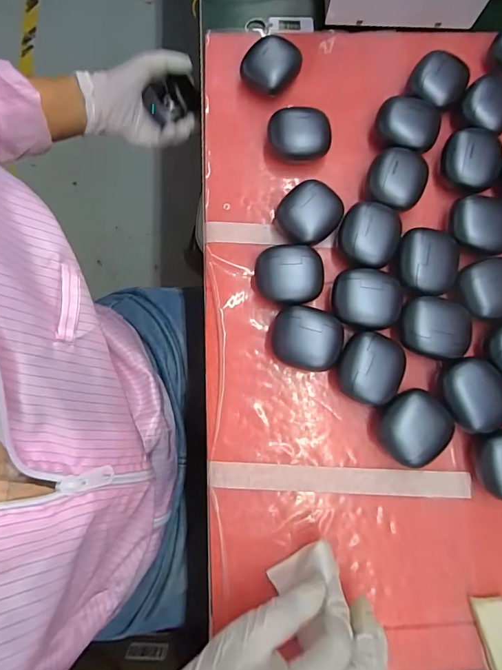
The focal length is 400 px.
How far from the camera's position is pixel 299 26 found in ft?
1.302

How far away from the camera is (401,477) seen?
1.129 feet

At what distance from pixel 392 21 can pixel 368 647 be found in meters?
0.526

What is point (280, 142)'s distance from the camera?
1.148ft

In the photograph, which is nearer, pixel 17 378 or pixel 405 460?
pixel 17 378

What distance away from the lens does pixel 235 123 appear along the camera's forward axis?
1.244ft

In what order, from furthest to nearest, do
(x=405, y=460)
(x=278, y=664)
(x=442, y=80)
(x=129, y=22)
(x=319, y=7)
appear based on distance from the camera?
(x=129, y=22) → (x=319, y=7) → (x=442, y=80) → (x=405, y=460) → (x=278, y=664)

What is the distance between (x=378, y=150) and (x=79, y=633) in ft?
1.590

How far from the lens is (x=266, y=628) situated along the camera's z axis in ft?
0.907

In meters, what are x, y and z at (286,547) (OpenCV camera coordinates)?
(0.027, 0.163, 0.335)

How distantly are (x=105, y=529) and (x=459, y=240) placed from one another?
349mm

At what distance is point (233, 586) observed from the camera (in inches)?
13.11

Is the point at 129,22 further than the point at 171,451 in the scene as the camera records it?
Yes

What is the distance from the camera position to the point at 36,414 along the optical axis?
221mm

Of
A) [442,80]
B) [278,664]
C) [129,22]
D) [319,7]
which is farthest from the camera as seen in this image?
[129,22]

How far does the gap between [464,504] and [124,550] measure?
271 mm

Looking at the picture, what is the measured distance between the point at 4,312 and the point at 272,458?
228 mm

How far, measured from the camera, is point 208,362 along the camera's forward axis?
0.354 metres

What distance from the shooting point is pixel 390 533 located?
338 mm

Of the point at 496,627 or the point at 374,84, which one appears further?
the point at 374,84

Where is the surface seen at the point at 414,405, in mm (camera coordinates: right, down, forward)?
(125, 53, 324)

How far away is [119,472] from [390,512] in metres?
0.214

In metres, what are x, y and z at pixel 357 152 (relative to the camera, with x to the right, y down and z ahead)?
(0.100, -0.172, 0.366)
